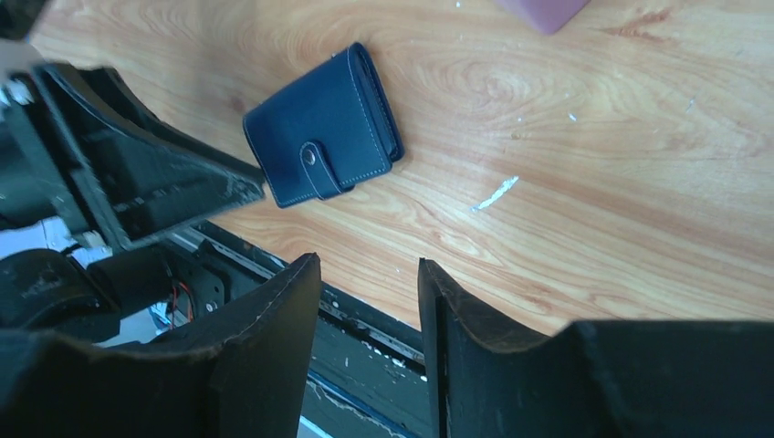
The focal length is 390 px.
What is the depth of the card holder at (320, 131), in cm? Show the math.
Actual size ≈ 7.4 cm
Edges: (300, 79), (350, 189)
Size in pixels = sqrt((350 - 300)^2 + (189 - 79)^2) = 121 px
Depth = focal length * actual size / size in pixels = 390 * 7.4 / 121 = 23.9 cm
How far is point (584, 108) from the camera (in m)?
0.185
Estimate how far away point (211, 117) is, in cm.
32.2
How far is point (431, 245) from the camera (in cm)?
24.9
